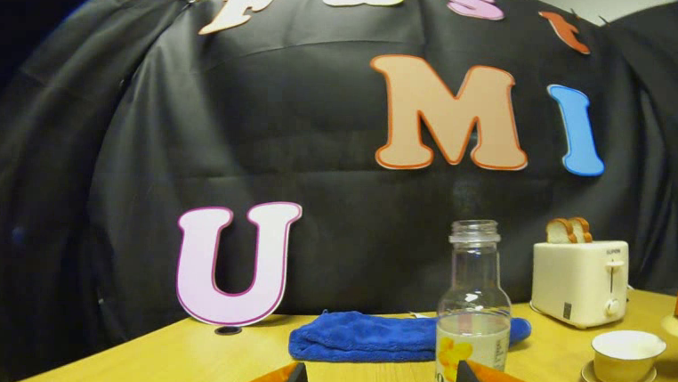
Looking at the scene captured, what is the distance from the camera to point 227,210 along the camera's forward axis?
0.693 meters

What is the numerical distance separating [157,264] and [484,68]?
3.434 feet

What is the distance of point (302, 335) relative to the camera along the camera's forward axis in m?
0.344

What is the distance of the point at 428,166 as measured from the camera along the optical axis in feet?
2.063

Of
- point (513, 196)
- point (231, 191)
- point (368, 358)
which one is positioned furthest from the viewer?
point (231, 191)

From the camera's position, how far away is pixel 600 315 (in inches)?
11.86

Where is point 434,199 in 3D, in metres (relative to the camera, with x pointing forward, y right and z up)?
(0.627, 0.217, -0.017)

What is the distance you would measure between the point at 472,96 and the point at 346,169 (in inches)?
14.91

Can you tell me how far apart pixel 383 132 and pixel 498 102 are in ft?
1.044

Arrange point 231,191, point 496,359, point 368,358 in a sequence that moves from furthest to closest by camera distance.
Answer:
1. point 231,191
2. point 368,358
3. point 496,359

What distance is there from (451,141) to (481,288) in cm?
52.0

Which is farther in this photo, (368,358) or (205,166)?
(205,166)

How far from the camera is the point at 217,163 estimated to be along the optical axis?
713 mm

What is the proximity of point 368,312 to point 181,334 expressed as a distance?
1.451ft

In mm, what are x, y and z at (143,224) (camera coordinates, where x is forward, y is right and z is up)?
(642, -534, -70)

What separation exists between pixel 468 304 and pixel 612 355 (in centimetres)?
18.0

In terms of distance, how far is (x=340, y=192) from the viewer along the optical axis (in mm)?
658

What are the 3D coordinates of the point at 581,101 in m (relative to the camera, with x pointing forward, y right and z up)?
(0.617, 0.721, 0.377)

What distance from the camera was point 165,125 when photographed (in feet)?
2.409

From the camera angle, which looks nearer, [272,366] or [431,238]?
[272,366]

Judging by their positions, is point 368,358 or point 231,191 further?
point 231,191

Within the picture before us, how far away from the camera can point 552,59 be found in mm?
655

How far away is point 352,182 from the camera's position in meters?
0.656
